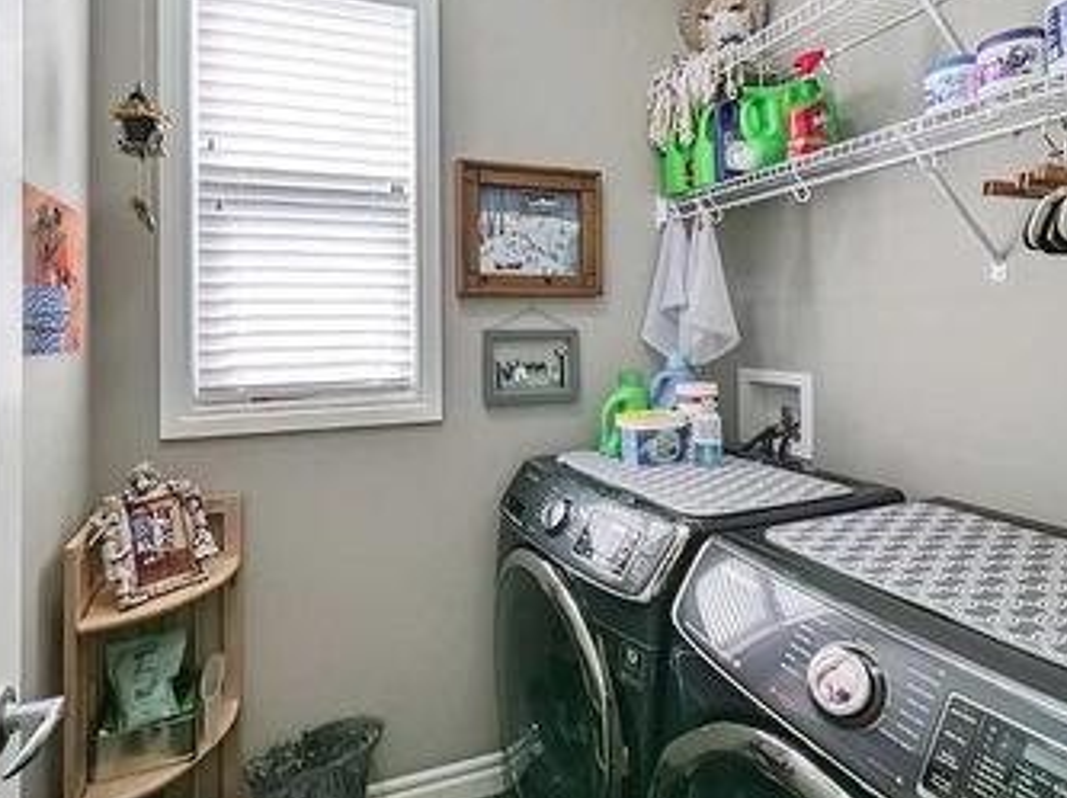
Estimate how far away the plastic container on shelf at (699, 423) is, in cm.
177.3
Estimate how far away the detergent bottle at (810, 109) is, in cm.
163.0
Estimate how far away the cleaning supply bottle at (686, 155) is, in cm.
191.7
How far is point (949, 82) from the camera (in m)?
1.22
